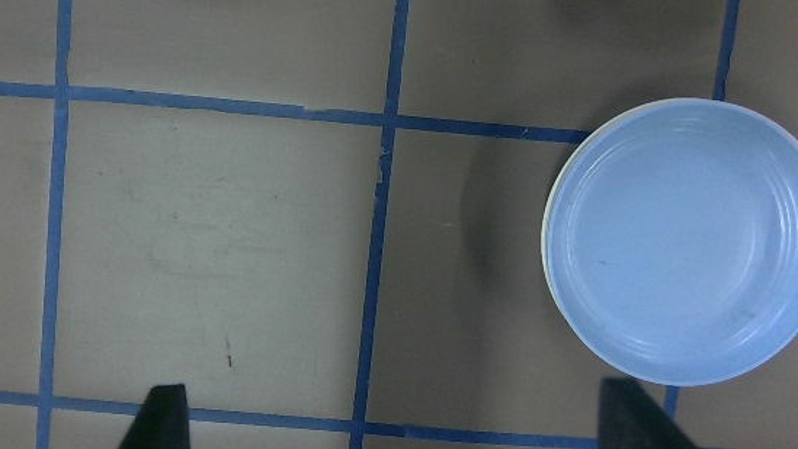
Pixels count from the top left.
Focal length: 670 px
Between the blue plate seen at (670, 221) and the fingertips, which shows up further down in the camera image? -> The fingertips.
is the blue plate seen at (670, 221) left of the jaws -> No.
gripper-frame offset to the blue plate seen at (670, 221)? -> Right by 9.2 inches / down by 1.2 inches / forward by 13.5 inches.
